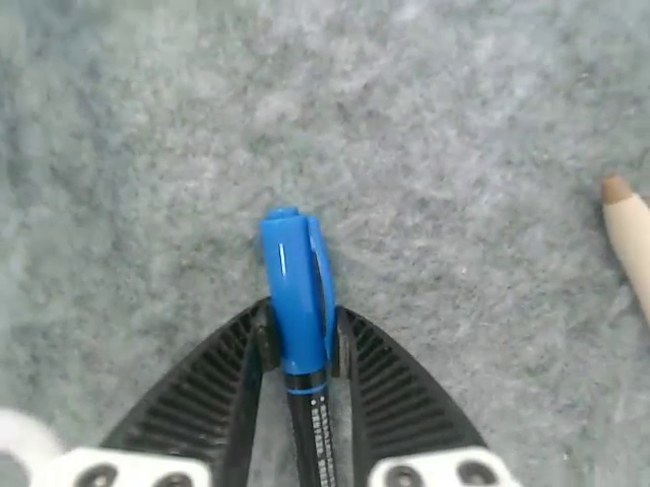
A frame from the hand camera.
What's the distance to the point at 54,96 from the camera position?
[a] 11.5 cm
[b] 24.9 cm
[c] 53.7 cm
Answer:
a
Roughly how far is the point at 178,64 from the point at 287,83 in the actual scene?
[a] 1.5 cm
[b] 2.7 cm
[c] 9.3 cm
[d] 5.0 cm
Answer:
b
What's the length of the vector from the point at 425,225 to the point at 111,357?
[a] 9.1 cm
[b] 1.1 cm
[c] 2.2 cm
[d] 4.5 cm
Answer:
a
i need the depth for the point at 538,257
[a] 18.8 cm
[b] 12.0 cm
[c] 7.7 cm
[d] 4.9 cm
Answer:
b
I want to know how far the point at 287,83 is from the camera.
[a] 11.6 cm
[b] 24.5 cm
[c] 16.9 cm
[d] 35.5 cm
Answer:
a
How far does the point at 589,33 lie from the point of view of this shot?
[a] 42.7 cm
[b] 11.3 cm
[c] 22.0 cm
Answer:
b
